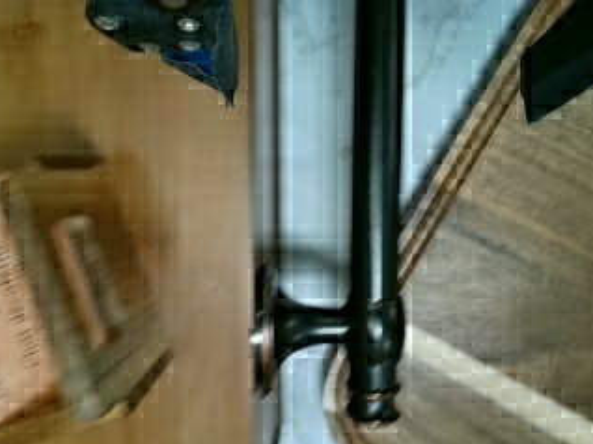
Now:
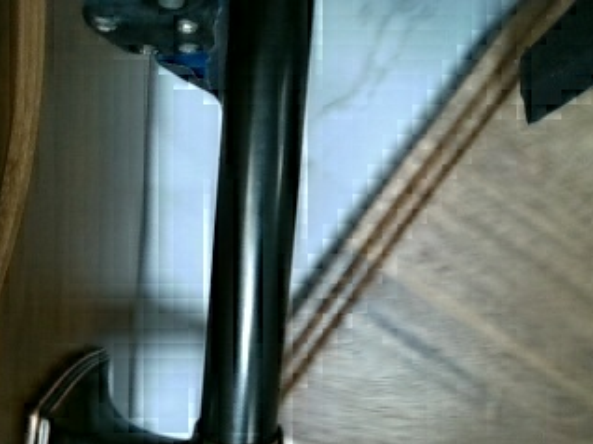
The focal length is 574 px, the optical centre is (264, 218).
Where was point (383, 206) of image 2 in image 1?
[456, 150]
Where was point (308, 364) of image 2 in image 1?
[413, 267]
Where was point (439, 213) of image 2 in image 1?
[495, 151]
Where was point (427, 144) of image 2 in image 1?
[483, 104]
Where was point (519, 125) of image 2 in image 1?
hidden
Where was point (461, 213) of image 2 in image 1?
[510, 149]
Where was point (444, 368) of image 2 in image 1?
[509, 258]
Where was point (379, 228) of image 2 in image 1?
[454, 167]
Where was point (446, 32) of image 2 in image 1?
[485, 27]
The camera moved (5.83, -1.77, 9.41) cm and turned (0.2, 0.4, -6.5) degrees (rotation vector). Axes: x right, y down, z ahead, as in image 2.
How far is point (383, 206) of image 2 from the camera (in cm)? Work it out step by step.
Same point in image 1: (456, 150)
Lens distortion: small
Corrected for the turn = (456, 150) rotated by (-0.2, -0.4, 6.5) degrees = (458, 174)
Disparity in x = 458 - 383 = 75 px
Pixels from centre = 458 - 264 = 194 px
Depth = (focal length * move right - pixels from centre * move ahead) / disparity = (574 * 5.83 - 194 * 9.41) / 75 = (3346.42 - 1825.54) / 75 = 1520.88 / 75 = 20.3 cm
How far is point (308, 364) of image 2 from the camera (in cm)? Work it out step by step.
Same point in image 1: (413, 267)
Lens distortion: small
Corrected for the turn = (413, 267) rotated by (-0.2, -0.4, 6.5) degrees = (402, 285)
Disparity in x = 402 - 308 = 94 px
Pixels from centre = 402 - 264 = 138 px
Depth = (focal length * move right - pixels from centre * move ahead) / disparity = (574 * 5.83 - 138 * 9.41) / 94 = (3346.42 - 1298.58) / 94 = 2047.84 / 94 = 21.8 cm
